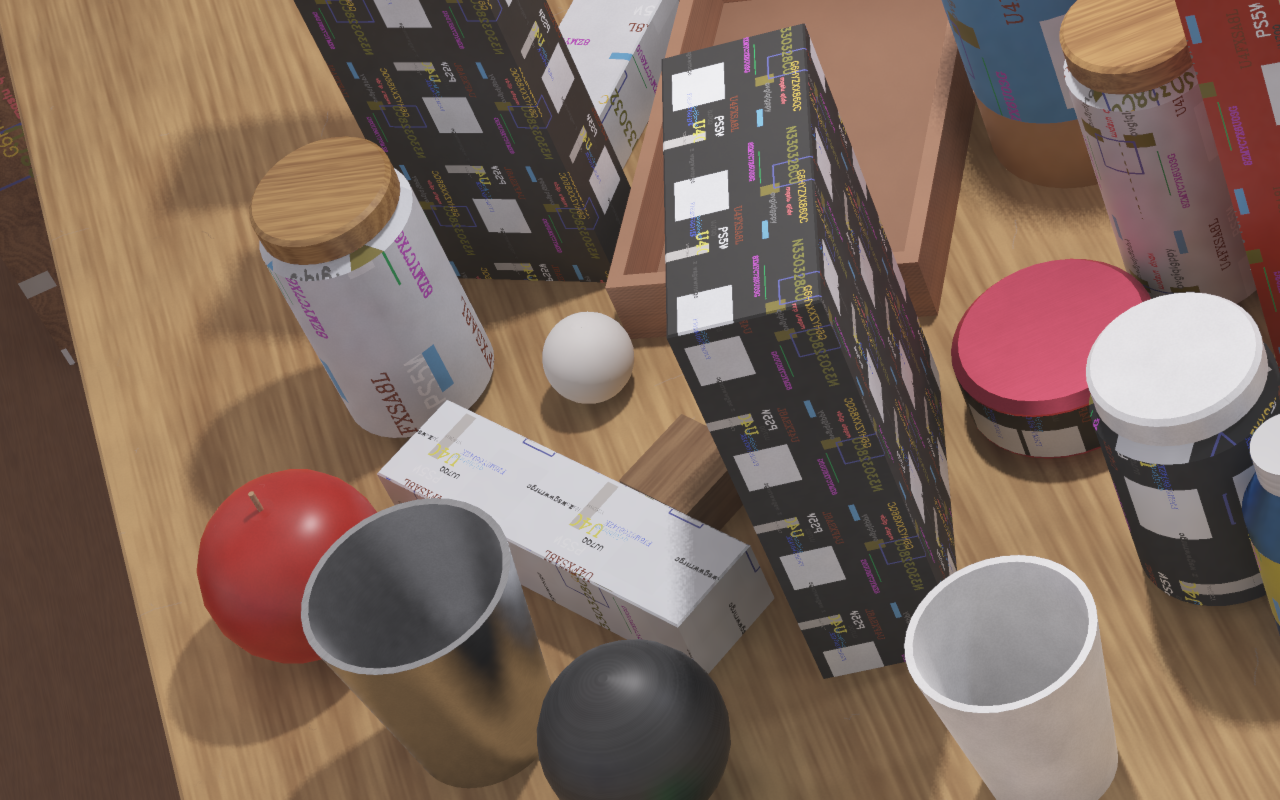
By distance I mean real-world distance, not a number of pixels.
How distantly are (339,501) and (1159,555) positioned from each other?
341 millimetres

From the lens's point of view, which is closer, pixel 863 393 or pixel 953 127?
pixel 863 393

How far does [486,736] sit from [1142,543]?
0.266 meters

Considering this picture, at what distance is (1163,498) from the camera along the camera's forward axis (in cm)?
131.4

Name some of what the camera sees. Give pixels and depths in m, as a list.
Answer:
- jar (1185, 438): 1.289 m
- block (686, 474): 1.466 m

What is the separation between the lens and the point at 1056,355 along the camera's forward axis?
142.8cm

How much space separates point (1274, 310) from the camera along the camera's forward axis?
4.450ft

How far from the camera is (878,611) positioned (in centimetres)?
137.0

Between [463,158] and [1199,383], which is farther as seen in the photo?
[463,158]

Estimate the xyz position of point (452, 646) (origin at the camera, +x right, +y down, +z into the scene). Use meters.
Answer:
(-0.071, 0.093, 1.345)

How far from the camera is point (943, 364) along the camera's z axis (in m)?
1.493

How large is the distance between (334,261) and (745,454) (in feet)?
0.849

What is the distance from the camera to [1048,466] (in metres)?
1.437

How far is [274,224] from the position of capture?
1.489 m

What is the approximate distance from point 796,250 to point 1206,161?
0.715 ft

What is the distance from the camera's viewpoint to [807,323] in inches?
49.37

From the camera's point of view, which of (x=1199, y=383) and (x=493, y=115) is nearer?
(x=1199, y=383)

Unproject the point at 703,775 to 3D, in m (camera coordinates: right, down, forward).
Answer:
(0.024, 0.142, 1.339)
